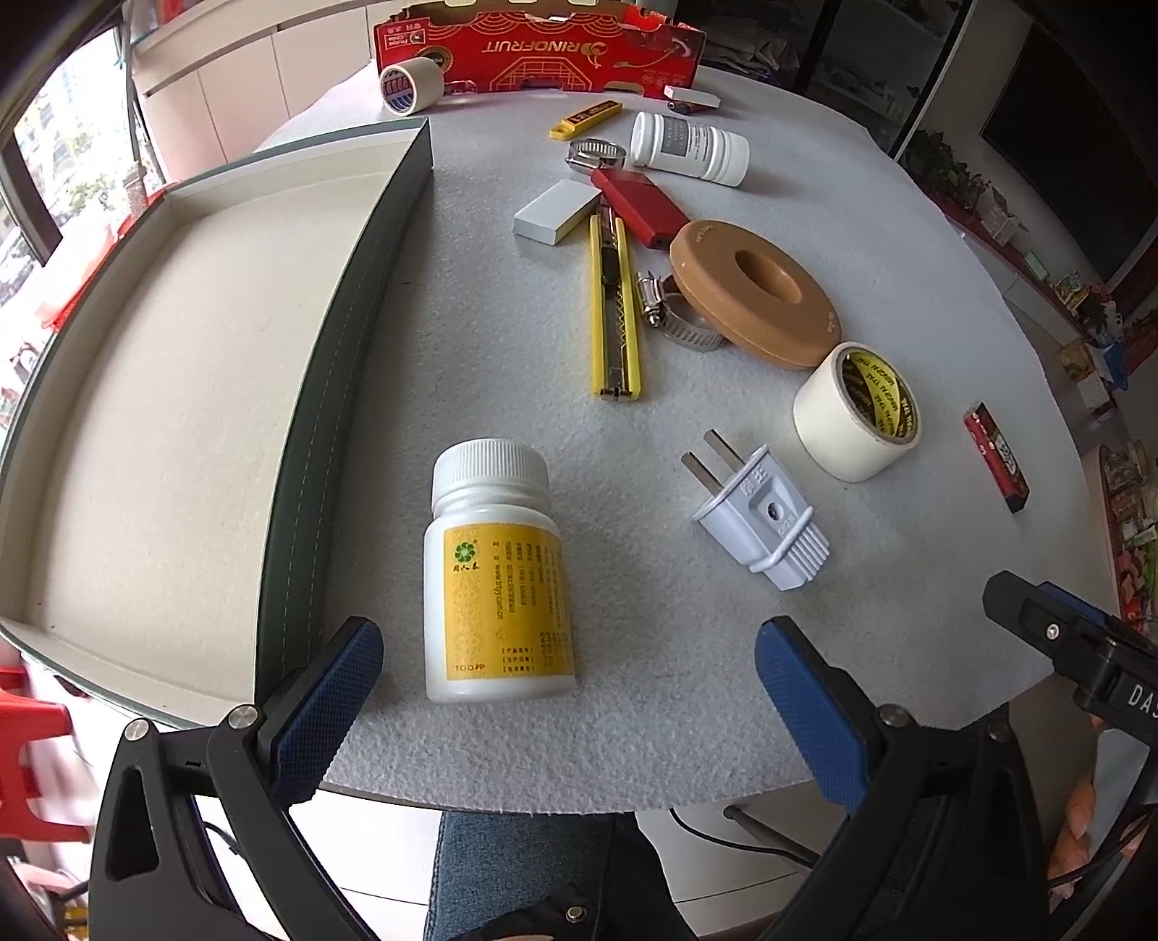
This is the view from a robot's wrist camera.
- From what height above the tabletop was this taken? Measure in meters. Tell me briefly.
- The lens's height over the tabletop is 0.128 m.
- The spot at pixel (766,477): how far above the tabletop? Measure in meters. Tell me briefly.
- Relative to the tabletop, the height of the spot at pixel (766,477) is 0.017 m.
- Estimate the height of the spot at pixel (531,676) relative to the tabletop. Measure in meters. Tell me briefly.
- Measured up from the tabletop, the spot at pixel (531,676) is at 0.036 m.
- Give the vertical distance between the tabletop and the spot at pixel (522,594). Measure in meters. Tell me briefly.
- Relative to the tabletop, the height of the spot at pixel (522,594) is 0.035 m.
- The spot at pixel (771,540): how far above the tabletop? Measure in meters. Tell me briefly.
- Measured up from the tabletop, the spot at pixel (771,540) is at 0.016 m.
